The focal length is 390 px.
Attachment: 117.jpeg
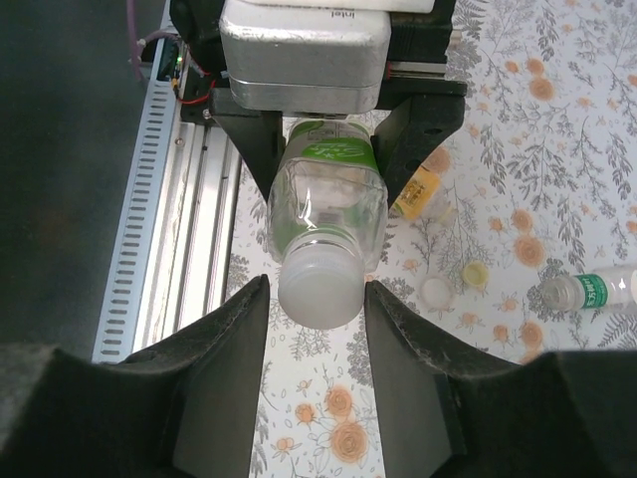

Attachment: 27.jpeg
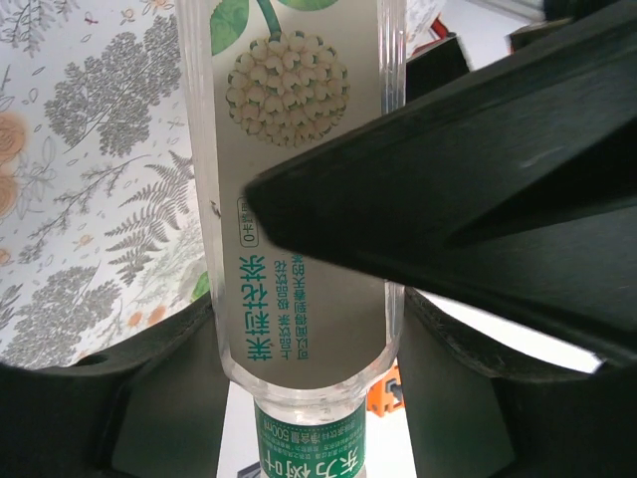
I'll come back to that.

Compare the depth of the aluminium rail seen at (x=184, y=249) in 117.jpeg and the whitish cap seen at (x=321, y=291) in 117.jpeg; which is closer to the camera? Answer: Pretty sure it's the whitish cap.
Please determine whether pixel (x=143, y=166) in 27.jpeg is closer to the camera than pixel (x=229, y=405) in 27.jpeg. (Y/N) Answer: Y
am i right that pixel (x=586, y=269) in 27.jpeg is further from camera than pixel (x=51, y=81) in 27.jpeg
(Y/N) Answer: N
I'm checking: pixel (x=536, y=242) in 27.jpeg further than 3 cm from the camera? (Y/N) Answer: Y
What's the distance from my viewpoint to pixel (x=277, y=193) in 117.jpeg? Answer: 17.6 cm.
